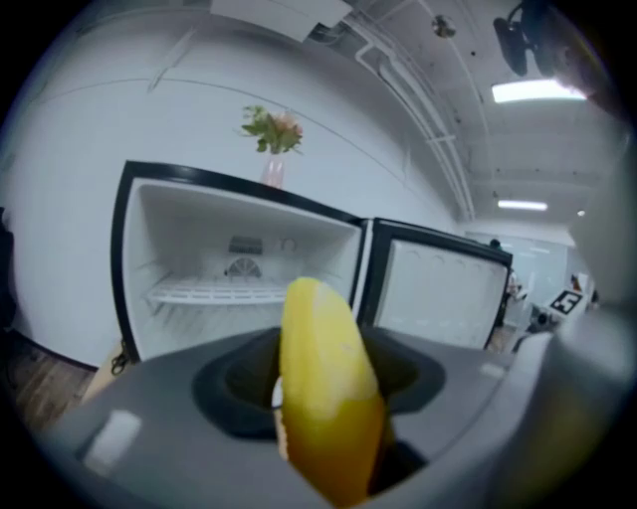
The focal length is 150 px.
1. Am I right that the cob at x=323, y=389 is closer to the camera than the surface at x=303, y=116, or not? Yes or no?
yes
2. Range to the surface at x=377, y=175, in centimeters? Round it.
137 cm
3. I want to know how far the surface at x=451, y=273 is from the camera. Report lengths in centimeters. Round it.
26 cm
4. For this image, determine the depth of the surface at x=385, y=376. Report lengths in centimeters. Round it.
6 cm
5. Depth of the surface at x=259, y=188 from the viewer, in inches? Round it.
7 in
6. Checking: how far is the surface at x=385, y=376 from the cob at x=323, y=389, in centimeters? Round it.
3 cm
